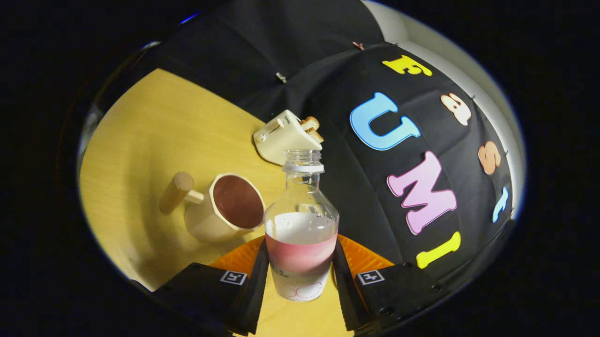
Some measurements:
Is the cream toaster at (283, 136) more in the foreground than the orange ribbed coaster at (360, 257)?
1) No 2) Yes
1
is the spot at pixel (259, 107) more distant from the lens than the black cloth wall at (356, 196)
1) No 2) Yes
2
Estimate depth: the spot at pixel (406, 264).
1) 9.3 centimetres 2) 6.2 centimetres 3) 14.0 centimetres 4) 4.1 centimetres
2
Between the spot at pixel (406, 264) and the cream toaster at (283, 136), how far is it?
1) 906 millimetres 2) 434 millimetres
2
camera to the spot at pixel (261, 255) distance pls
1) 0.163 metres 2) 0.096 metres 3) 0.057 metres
2
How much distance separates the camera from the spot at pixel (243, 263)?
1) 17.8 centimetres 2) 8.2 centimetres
2
